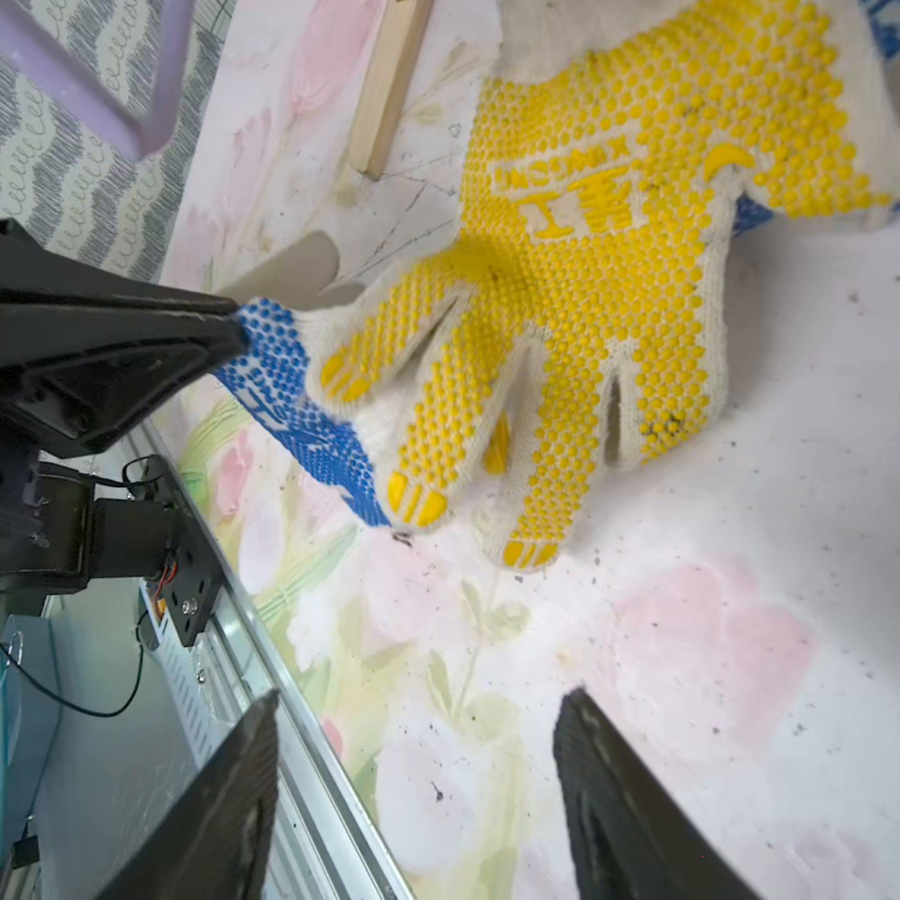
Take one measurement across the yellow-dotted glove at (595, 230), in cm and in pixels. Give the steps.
Real span ~ 11.6 cm
Edges: (477, 111), (724, 359)
Span in pixels = sqrt((724 - 477)**2 + (359 - 111)**2) = 350 px
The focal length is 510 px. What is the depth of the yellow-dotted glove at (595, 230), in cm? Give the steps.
Depth = focal length * real span / span in pixels = 510 * 11.6 / 350 = 16.9 cm
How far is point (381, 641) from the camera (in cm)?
27.1
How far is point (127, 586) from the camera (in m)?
0.534
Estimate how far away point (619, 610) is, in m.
0.187
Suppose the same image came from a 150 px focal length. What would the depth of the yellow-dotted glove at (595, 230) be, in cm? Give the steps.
Depth = focal length * real span / span in pixels = 150 * 11.6 / 350 = 5.0 cm
